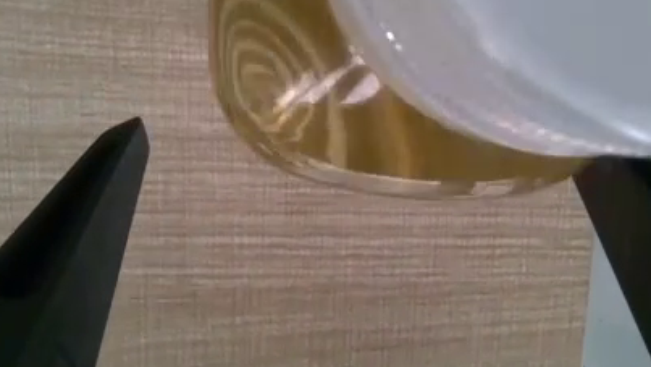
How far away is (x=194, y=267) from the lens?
0.703ft

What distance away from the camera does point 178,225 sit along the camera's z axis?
0.691 feet

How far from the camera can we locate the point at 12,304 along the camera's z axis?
0.238ft

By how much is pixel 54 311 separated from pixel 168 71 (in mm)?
139

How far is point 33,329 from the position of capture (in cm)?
6.9

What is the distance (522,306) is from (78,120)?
0.204 metres

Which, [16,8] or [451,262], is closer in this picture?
[16,8]

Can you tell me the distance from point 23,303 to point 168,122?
0.137 m

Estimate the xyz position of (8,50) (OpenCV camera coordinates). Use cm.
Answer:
(-11.6, -4.9, 18.8)

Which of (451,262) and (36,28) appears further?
(451,262)

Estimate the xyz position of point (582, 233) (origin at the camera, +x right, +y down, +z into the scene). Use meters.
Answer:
(0.115, 0.022, 0.241)

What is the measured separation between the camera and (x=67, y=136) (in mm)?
197

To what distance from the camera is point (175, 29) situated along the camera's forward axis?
19.5 centimetres

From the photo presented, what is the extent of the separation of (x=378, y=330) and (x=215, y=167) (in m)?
0.099

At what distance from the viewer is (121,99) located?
0.197 metres

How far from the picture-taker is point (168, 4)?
0.193 meters

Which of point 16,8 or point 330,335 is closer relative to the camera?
point 16,8

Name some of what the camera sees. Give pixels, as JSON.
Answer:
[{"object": "bottle", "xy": [328, 113]}]
